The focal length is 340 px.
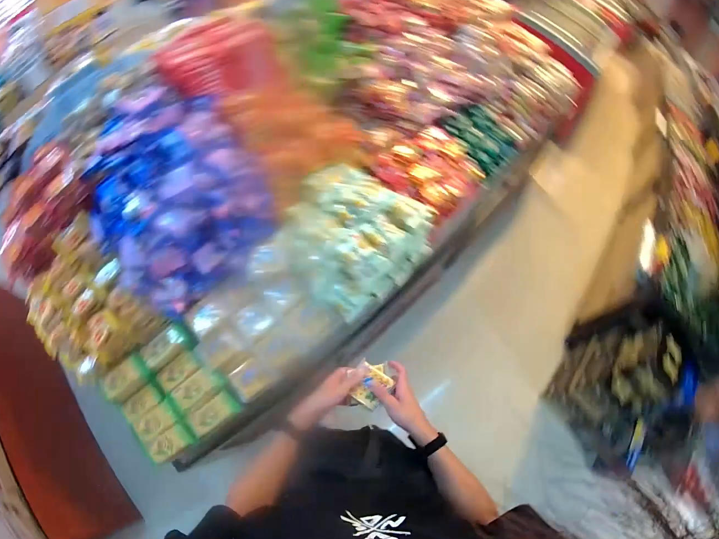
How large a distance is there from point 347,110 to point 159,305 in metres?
0.69

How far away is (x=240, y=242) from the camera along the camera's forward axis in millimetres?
687

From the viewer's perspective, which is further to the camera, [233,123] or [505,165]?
[505,165]

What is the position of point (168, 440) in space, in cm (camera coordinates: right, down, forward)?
(-41.4, 39.9, 61.0)

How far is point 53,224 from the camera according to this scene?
1.627 ft

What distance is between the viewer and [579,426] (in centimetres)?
118.7

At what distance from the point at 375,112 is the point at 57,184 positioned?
33.05 inches

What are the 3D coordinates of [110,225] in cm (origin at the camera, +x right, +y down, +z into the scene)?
(-47.8, -8.5, 52.4)

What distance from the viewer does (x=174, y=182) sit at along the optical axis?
55.7 cm

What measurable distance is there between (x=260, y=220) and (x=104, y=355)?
18.26 inches

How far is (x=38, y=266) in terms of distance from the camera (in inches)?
19.60

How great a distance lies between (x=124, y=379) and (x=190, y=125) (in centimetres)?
57.0

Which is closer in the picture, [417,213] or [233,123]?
[233,123]

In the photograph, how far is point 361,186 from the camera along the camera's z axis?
73.4 cm

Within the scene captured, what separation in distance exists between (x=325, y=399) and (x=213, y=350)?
0.30 meters

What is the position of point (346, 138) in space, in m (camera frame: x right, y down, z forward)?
(-0.027, -0.342, 0.843)

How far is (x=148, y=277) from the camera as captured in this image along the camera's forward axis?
59.4 cm

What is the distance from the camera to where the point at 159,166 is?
0.53 meters

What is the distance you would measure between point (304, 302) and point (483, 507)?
54.3 cm

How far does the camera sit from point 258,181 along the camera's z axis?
66.7 centimetres
